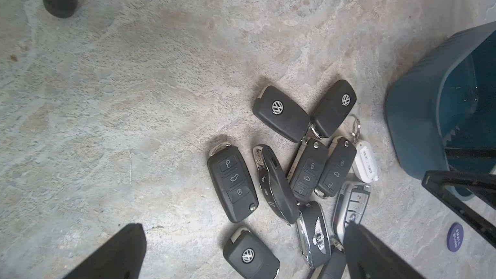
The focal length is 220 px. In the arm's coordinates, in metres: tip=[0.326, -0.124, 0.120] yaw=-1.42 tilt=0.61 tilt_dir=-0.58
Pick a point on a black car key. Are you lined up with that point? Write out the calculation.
Black car key: pixel (231, 176)
Where the gripper would land if lowered straight down: (193, 166)
Gap right in the image ≈ 0.030 m
Gap up in the image ≈ -0.009 m
Image right, in the arm's axes = (cos(yaw), sin(yaw)) = (cos(-1.42), sin(-1.42)) = (0.150, -0.989)
Image up, in the arm's axes = (-sin(yaw), cos(yaw)) = (0.989, 0.150)
Move = gap right × image right + gap up × image up = 0.030 × (0.150, -0.989) + (-0.009) × (0.989, 0.150) = (-0.004, -0.031) m
Goal = tip + move = (0.326, -0.124) + (-0.004, -0.031) = (0.322, -0.155) m
Distance to move = √((-0.004)² + (-0.031)²) = 0.031 m
Lined up (within 0.02 m)? 0.031 ≥ 0.02, so no
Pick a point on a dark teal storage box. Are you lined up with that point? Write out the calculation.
Dark teal storage box: pixel (458, 102)
Where the gripper would land if lowered straight down: (193, 166)
Gap right in the image ≈ 0.428 m
Gap up in the image ≈ 0.053 m
Image right, in the arm's axes = (cos(yaw), sin(yaw)) = (cos(-1.42), sin(-1.42)) = (0.150, -0.989)
Image up, in the arm's axes = (-sin(yaw), cos(yaw)) = (0.989, 0.150)
Move = gap right × image right + gap up × image up = 0.428 × (0.150, -0.989) + 0.053 × (0.989, 0.150) = (0.117, -0.415) m
Goal = tip + move = (0.326, -0.124) + (0.117, -0.415) = (0.443, -0.539) m
Distance to move = √(0.117² + (-0.415)²) = 0.431 m
Lined up (within 0.02 m)? 0.431 ≥ 0.02, so no
